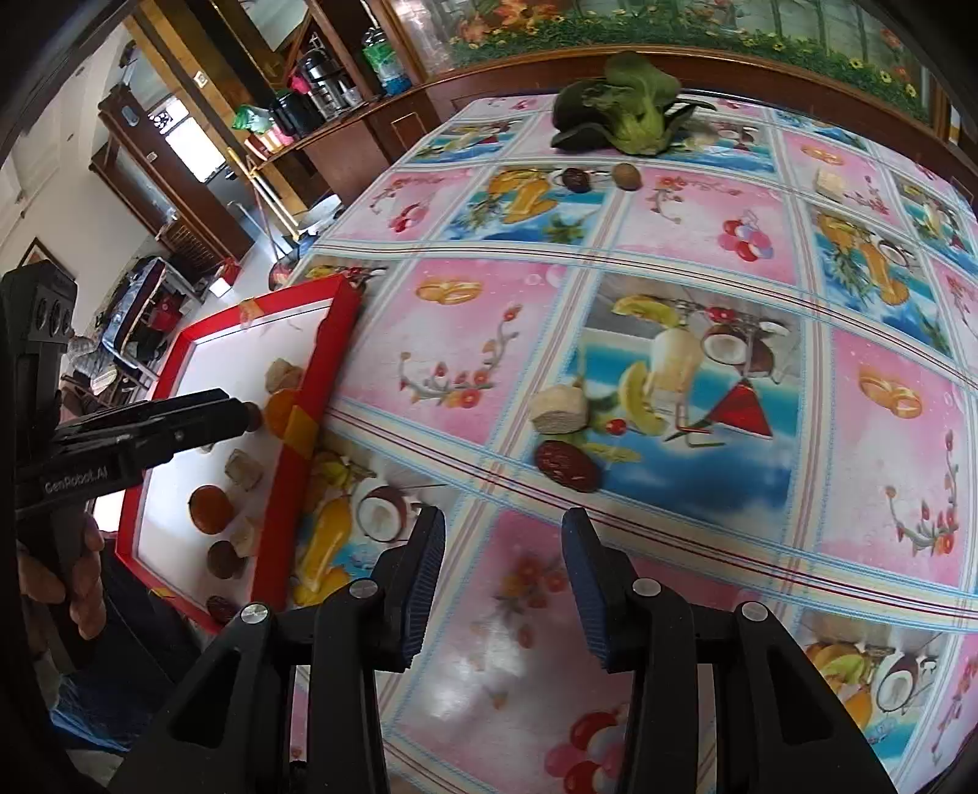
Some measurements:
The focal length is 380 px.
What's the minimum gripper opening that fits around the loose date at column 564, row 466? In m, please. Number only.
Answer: 0.017
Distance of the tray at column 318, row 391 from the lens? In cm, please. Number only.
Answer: 22.1
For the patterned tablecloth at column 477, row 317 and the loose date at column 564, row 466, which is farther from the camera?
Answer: patterned tablecloth
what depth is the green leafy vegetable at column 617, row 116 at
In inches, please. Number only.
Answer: 9.1
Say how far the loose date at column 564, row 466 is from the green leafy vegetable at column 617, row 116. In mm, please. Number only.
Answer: 298
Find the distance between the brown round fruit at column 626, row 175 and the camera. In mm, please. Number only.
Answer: 231
